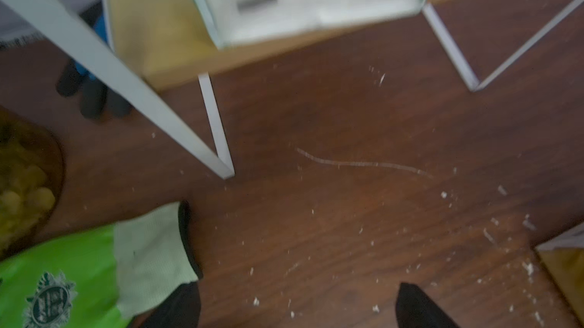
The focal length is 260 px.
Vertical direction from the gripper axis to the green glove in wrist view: down
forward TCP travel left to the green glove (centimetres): 7
